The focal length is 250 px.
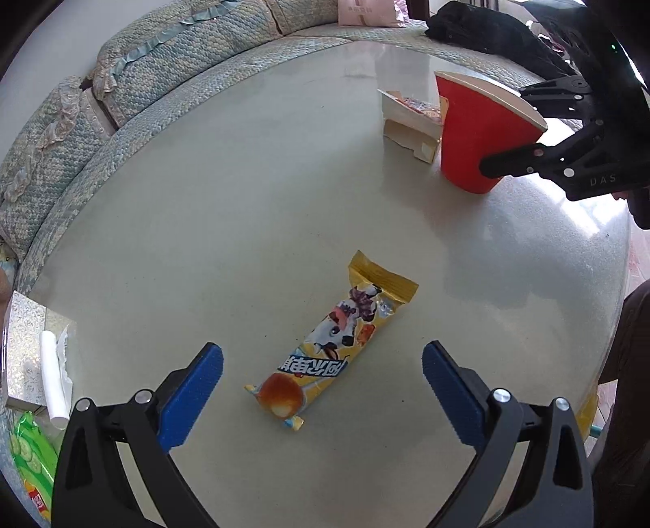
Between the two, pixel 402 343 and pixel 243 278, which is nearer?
pixel 402 343

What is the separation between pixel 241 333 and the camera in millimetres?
157

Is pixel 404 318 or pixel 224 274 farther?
pixel 224 274

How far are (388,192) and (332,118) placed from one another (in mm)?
133

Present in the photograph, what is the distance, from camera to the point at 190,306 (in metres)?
0.173

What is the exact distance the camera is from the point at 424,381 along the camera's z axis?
126mm

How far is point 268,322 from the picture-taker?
0.516ft

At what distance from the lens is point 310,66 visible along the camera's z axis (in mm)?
347

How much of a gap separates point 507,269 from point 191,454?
26.1 cm

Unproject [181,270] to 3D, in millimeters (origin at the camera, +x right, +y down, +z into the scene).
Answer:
(-119, -3, 189)

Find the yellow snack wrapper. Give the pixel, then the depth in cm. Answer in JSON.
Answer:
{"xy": [331, 345], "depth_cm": 12.1}

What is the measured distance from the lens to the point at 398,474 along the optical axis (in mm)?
104

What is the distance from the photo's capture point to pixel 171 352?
0.159m

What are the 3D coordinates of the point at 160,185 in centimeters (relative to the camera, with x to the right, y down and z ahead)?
(-20.7, -11.4, 25.6)

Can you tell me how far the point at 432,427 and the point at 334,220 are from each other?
15.6 cm

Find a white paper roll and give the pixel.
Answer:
[53, 378]

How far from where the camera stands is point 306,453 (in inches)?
4.67

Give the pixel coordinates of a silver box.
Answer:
[24,349]

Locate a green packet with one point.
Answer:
[31, 459]

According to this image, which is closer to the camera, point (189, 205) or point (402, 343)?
point (402, 343)

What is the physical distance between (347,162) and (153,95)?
1155 millimetres
